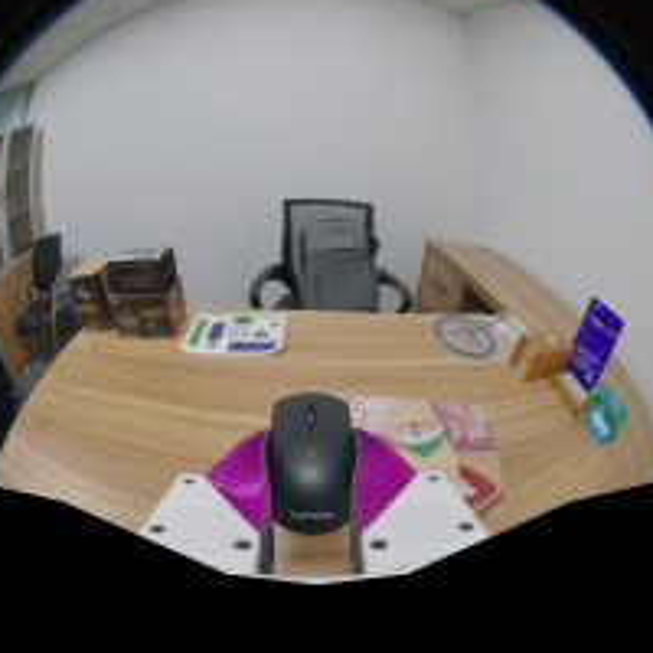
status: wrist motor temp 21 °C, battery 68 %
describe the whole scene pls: An office with plain white walls and a large light wood desk, seen through a wide-angle lens. A gripper with magenta ribbed fingers is at the bottom with a black mouse between them, and the desk also has boxes, a printed sheet and a mat with cartoon art. A dark mesh-back chair stands behind the desk, with more furniture off to the left.
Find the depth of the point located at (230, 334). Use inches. 21.6 inches
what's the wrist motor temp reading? The wrist motor temp is 21 °C.
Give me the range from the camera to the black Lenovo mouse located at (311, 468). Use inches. 4.5 inches
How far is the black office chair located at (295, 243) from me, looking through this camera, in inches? 48.2 inches
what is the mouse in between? the magenta gripper fingers
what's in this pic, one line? A gripper with a black computer mouse between its magenta fingers, over a wooden office desk with boxes and papers on it.
